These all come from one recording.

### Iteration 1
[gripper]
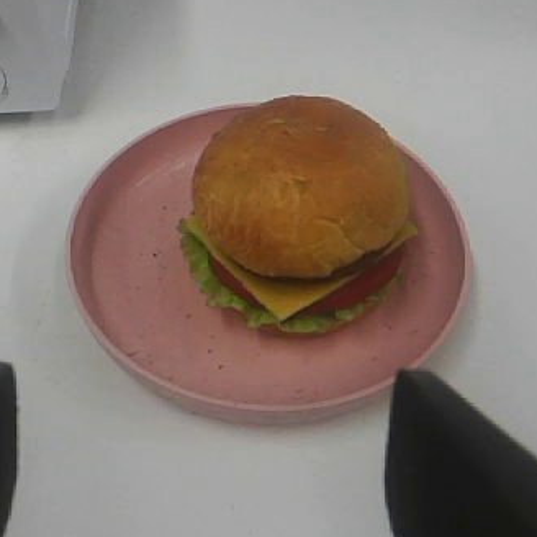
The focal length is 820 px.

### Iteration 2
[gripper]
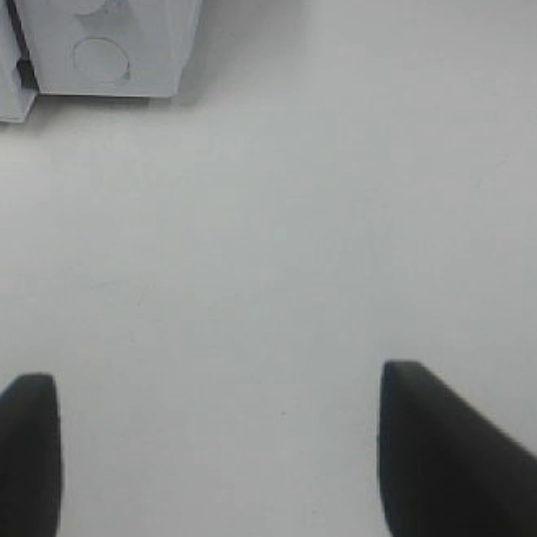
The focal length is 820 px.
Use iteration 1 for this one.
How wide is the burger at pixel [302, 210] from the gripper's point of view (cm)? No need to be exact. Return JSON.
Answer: {"estimate_cm": 10}
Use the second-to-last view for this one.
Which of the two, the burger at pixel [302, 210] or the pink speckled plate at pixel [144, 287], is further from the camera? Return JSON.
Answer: {"estimate": "pink speckled plate"}
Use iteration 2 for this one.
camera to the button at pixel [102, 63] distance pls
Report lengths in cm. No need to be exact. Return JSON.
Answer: {"estimate_cm": 50}
